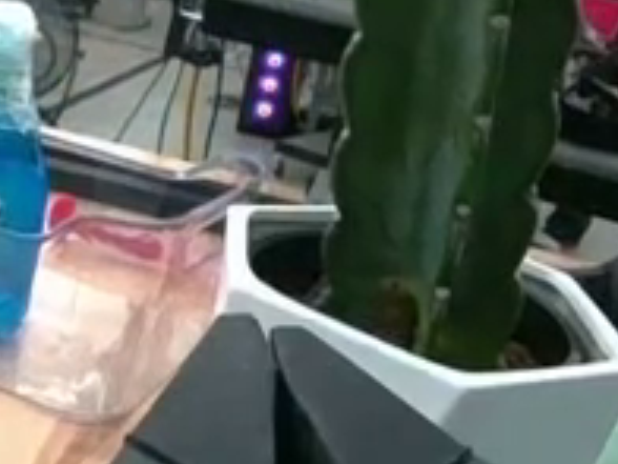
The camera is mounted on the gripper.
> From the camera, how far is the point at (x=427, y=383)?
around 10.4 inches
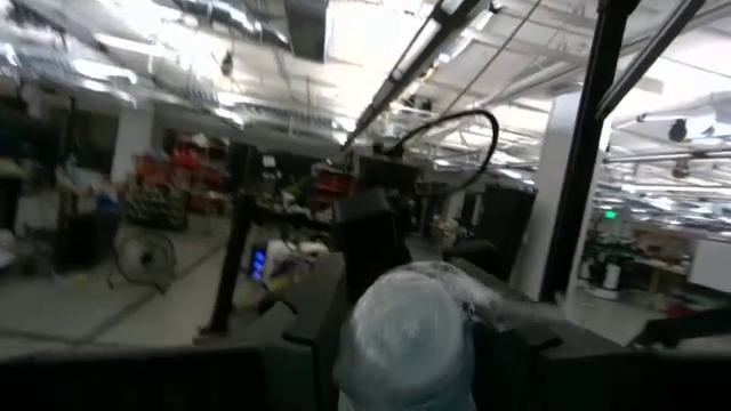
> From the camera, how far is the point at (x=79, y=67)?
around 185.0 inches
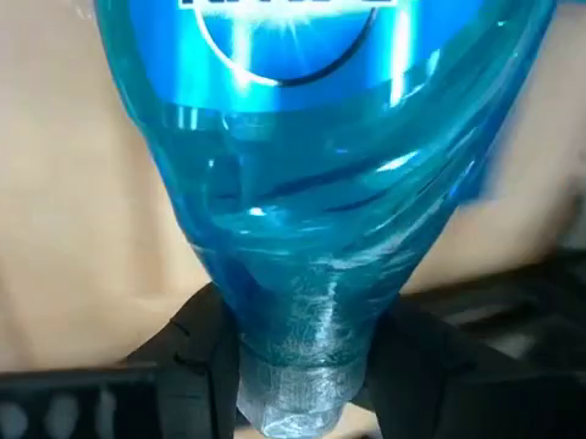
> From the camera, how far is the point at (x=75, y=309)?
around 7.3 inches
